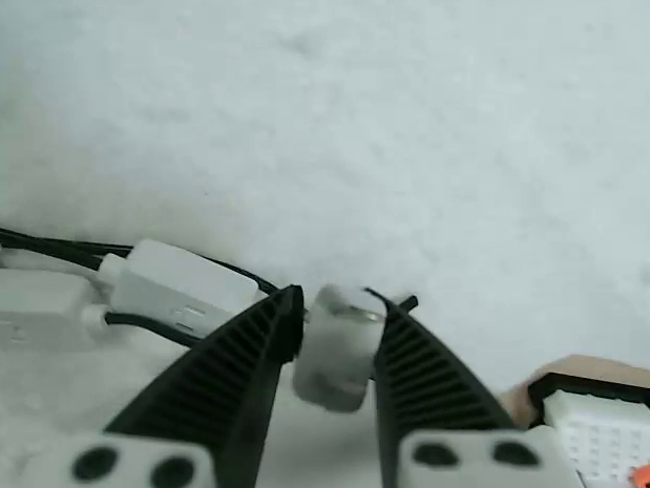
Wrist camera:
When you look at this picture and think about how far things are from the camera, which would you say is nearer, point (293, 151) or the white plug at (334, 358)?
The white plug at (334, 358), it seems.
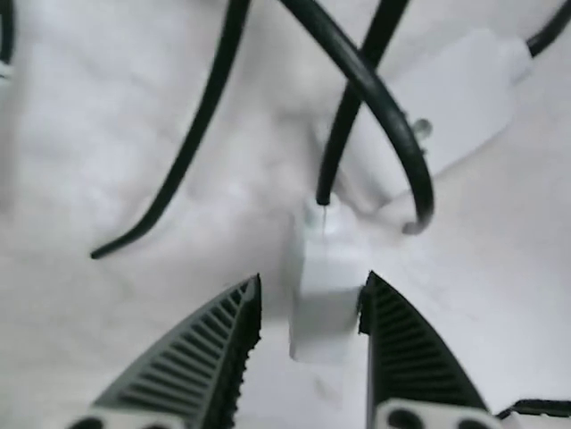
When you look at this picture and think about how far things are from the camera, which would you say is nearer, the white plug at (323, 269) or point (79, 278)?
The white plug at (323, 269), it seems.
